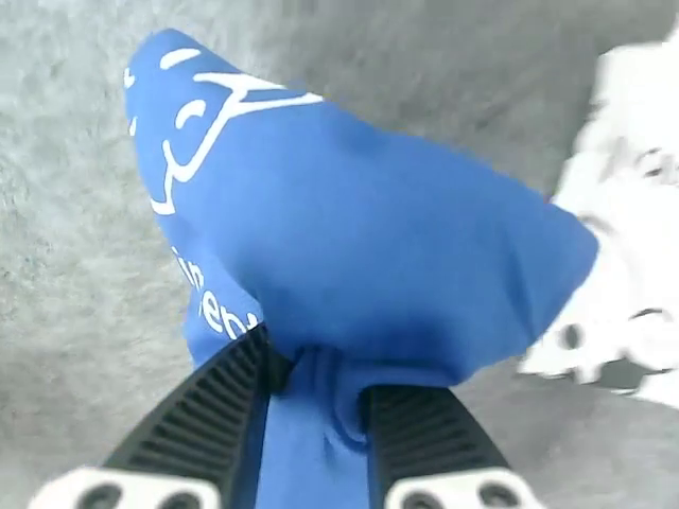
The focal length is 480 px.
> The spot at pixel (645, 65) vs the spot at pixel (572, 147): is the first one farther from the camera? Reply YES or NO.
NO
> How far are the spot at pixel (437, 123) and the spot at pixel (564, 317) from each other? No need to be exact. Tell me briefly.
I'd say 4 in.
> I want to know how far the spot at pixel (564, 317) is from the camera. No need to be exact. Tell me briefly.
Around 8 in.
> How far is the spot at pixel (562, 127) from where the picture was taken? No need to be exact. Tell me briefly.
Depth: 9 in.
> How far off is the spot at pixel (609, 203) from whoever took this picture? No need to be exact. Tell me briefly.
It's about 8 in away.
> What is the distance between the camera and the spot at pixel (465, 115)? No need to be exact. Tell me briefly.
9 in, roughly.
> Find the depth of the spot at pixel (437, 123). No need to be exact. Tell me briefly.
9 in or so.
